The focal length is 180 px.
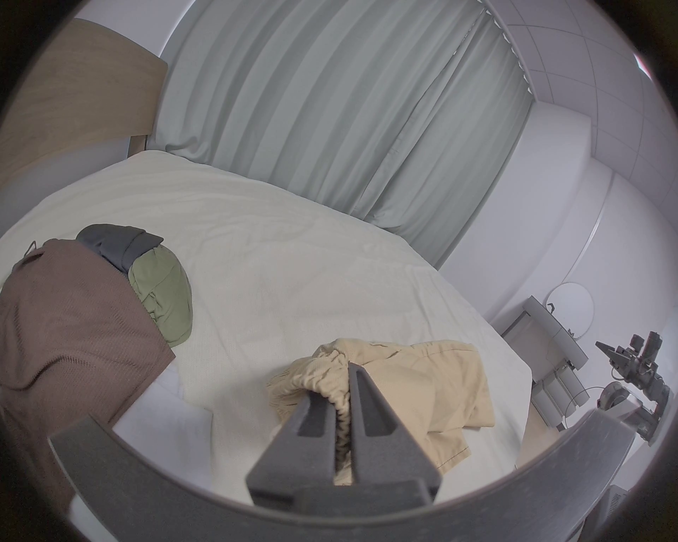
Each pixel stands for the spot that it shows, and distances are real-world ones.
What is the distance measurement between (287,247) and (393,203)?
1170mm

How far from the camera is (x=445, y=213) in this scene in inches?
62.01

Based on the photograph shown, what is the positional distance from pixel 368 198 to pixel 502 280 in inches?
66.36

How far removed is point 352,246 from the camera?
2.421ft

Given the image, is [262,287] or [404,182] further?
[404,182]

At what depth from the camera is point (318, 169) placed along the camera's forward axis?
105.6cm

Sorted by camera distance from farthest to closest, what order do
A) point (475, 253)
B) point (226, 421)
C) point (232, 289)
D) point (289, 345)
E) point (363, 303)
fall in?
point (475, 253)
point (363, 303)
point (232, 289)
point (289, 345)
point (226, 421)

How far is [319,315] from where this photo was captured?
1.078 feet

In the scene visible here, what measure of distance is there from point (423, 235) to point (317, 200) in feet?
3.575

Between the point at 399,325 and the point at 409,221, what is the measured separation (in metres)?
1.336

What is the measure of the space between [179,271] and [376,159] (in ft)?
4.253

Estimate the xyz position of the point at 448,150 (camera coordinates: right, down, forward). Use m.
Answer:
(0.891, -0.976, 1.176)

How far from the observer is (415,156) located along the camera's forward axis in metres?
1.162

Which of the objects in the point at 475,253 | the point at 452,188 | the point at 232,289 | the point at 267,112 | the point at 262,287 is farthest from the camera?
the point at 475,253

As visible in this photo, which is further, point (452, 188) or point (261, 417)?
point (452, 188)

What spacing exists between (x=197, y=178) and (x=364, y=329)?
791mm

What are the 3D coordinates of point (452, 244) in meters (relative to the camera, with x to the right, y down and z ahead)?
(1.294, -0.310, 1.864)

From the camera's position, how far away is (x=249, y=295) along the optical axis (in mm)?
285

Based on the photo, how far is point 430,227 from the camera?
1638 millimetres

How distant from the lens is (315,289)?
38.4 cm

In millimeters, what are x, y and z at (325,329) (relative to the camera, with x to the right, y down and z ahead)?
(-24, 101, 307)

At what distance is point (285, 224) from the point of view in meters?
0.593

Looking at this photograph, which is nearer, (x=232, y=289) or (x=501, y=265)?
(x=232, y=289)
